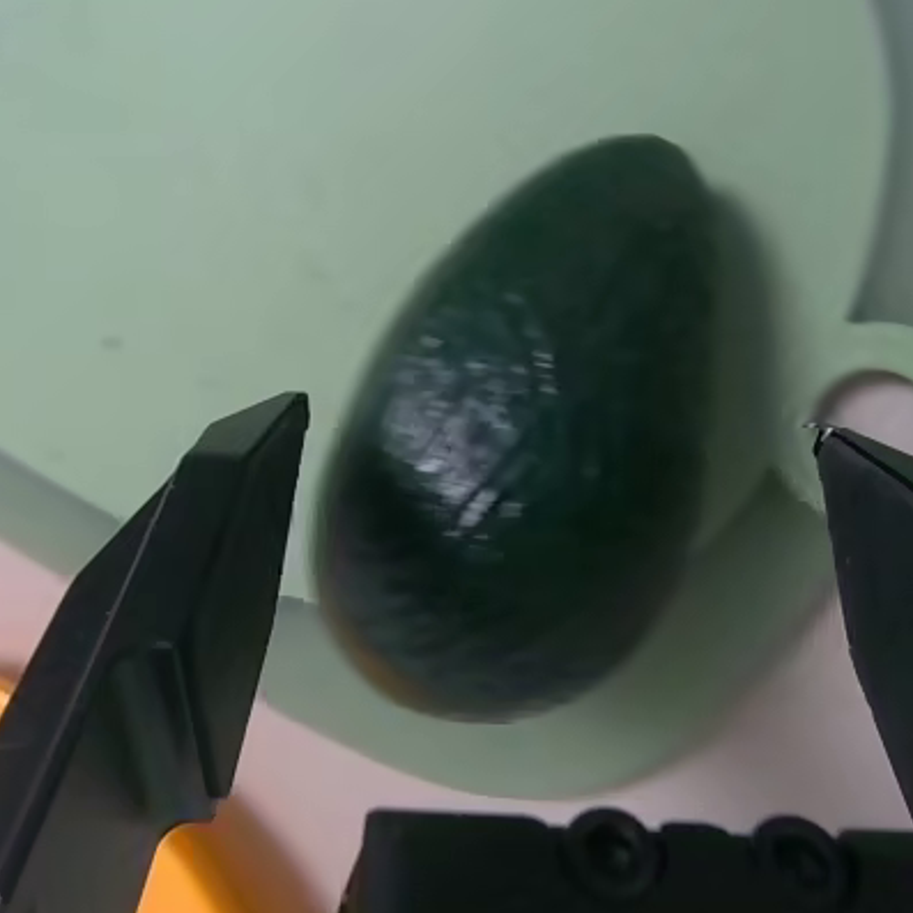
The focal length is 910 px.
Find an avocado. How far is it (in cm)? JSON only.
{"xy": [525, 461], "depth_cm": 10.8}
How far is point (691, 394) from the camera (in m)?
0.118
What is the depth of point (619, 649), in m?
0.121
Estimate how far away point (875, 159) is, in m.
0.139
